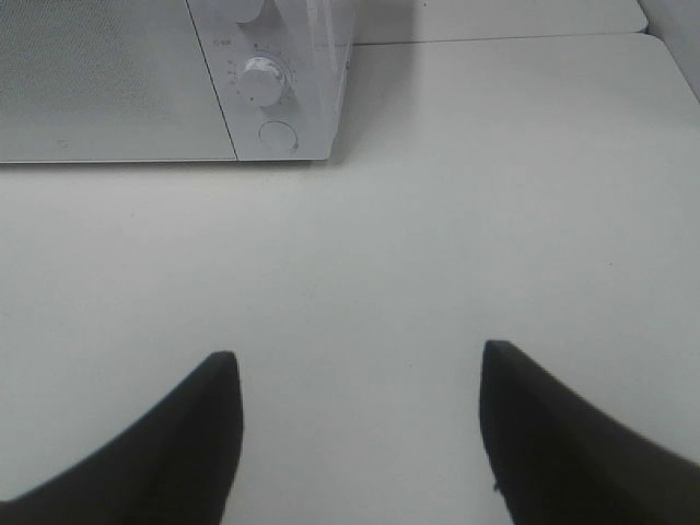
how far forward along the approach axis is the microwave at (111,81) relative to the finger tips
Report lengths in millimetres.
391 mm.
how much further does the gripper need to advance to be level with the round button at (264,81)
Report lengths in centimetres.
35.5 cm.
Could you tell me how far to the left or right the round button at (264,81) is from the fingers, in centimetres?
Left by 6.2 cm.
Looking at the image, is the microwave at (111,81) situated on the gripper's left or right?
Left.
